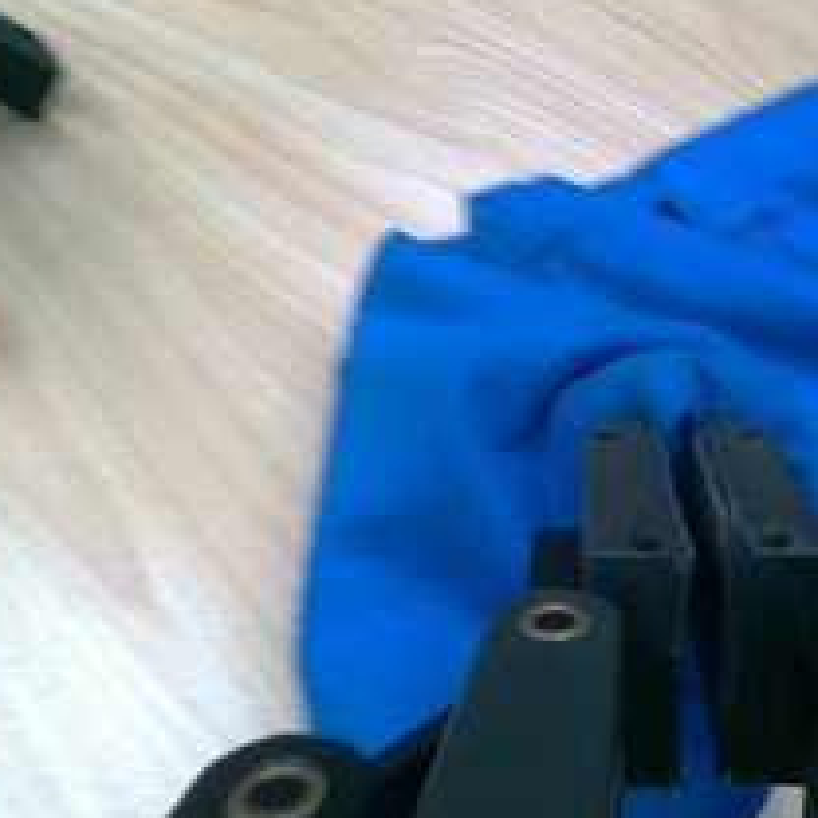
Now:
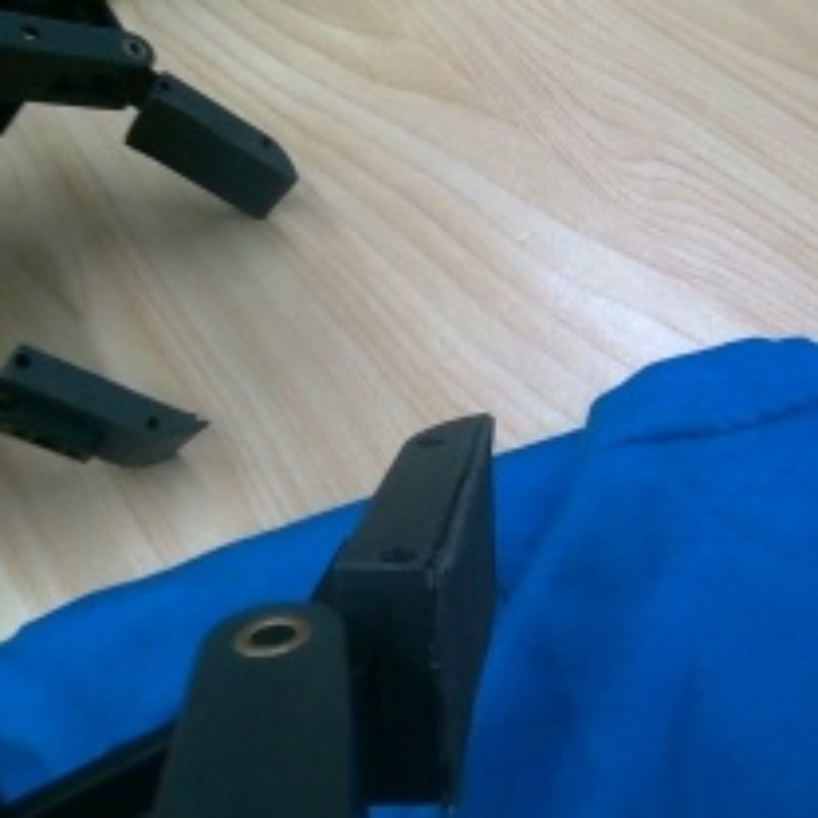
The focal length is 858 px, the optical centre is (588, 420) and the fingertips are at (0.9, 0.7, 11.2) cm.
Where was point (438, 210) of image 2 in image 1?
[219, 101]
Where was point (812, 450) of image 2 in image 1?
[577, 275]
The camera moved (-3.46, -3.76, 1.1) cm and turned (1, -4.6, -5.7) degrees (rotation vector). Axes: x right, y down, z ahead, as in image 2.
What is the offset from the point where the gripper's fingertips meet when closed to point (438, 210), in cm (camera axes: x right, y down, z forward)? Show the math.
Match in image 1: (219, 101)
Lens distortion: small
Without the rotation = (219, 101) rotated by (-1, 4.6, 5.7) degrees = (331, 96)
Disparity in y = 96 - 210 = -114 px
Pixels from centre = 96 - 420 = -324 px
Depth = (focal length * move down - pixels from centre * move ahead) / disparity = (858 * (-3.76) - (-324) * 1.1) / (-114) = (-3226.08 - (-356.4)) / (-114) = -2869.68 / (-114) = 25.2 cm
Right of the camera = (x - centre x) * depth / focal length = (438 - 588) * 25.2 / 858 = -4.4 cm
Down from the camera = (y - centre y) * depth / focal length = (210 - 420) * 25.2 / 858 = -6.2 cm
From the fingertips = (right, down, depth) - fingertips = (-4.4, -6.2, 25.2) - (0.9, 0.7, 11.2) = (-5.3, -6.9, 14.0) cm
Is that point where the fingertips would close? no
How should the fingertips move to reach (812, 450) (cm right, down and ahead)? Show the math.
Match in image 1: (577, 275)
Lens distortion: small
Without the rotation = (577, 275) rotated by (-1, 4.6, 5.7) degrees = (660, 293)
Disparity in y = 293 - 450 = -157 px
Pixels from centre = 293 - 420 = -127 px
Depth = (focal length * move down - pixels from centre * move ahead) / disparity = (858 * (-3.76) - (-127) * 1.1) / (-157) = (-3226.08 - (-139.7)) / (-157) = -3086.38 / (-157) = 19.7 cm
Right of the camera = (x - centre x) * depth / focal length = (812 - 588) * 19.7 / 858 = 5.1 cm
Down from the camera = (y - centre y) * depth / focal length = (450 - 420) * 19.7 / 858 = 0.7 cm
From the fingertips = (right, down, depth) - fingertips = (5.1, 0.7, 19.7) - (0.9, 0.7, 11.2) = (4.2, 0.0, 8.5) cm
Is that point where the fingertips would close? no
